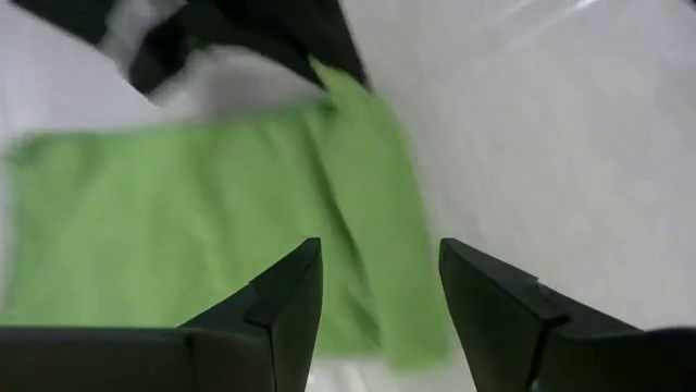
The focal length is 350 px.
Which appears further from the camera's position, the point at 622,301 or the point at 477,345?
the point at 622,301

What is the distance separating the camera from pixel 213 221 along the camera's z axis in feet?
0.715

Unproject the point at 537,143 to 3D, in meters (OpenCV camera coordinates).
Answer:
(0.102, -0.031, 0.191)

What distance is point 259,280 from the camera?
0.076 meters

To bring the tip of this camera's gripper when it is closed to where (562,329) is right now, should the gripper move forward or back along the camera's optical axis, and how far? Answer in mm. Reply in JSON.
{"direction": "back", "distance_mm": 53}

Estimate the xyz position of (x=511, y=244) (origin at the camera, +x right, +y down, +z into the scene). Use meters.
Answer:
(0.083, 0.023, 0.181)

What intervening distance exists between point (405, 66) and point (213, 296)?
180 millimetres

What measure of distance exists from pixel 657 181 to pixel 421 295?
132 millimetres

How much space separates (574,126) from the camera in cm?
18.9

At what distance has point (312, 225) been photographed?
20.5 cm

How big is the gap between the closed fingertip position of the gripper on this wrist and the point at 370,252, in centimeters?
8.6

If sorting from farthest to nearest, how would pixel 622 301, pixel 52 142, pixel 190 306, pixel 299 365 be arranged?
1. pixel 52 142
2. pixel 190 306
3. pixel 622 301
4. pixel 299 365

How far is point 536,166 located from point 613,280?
0.218 ft

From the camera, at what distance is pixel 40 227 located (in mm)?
240

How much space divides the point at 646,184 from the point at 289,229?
0.189 metres

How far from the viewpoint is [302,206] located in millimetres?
209

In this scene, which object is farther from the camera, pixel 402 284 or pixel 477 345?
pixel 402 284

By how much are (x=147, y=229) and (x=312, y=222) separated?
0.364 ft

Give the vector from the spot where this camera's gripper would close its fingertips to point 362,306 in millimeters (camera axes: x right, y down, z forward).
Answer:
(-4, 38, 79)

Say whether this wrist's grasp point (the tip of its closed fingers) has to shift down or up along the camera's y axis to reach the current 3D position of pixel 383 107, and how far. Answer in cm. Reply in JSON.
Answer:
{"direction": "up", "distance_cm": 7.5}

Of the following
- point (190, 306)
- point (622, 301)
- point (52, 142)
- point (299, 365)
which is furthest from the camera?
point (52, 142)

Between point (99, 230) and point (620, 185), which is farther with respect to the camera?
point (99, 230)

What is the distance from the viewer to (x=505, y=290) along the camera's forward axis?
2.81 inches

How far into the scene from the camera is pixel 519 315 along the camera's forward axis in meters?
0.065

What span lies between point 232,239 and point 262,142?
6.3 cm

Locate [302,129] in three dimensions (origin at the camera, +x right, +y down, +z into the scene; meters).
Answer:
(-0.030, -0.044, 0.221)

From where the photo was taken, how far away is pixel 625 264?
0.555 ft
